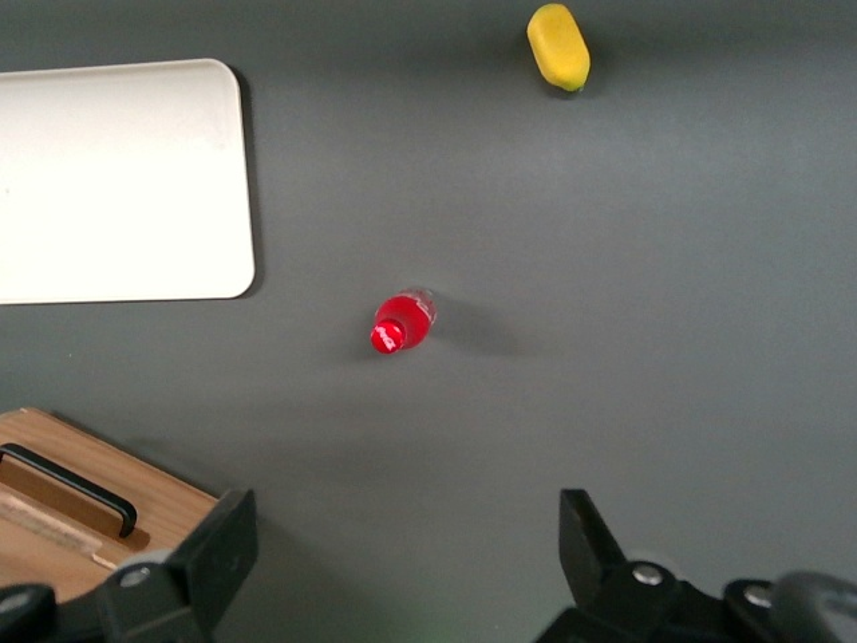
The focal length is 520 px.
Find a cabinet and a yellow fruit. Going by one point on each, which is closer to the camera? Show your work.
Cabinet: at (147, 507), depth ≈ 59.1 cm
Yellow fruit: at (559, 47), depth ≈ 51.1 cm
Comparison: 51.1 < 59.1
Closer: yellow fruit
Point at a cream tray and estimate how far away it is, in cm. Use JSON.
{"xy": [121, 180], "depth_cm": 61.1}
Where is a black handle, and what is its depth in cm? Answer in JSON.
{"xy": [70, 480], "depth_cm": 53.7}
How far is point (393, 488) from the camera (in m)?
0.646
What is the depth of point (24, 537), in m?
0.494
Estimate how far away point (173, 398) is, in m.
0.651
